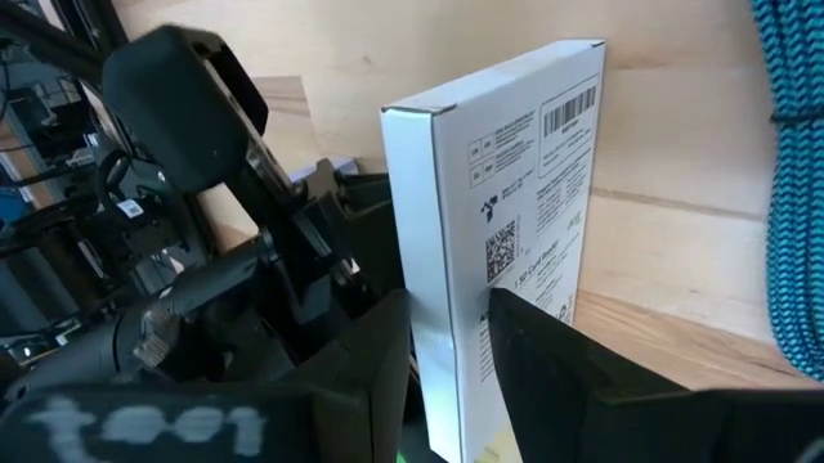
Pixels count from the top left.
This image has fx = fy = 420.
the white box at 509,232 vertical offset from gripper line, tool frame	1.9 cm up
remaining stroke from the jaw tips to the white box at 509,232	0.6 cm
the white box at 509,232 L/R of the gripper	right
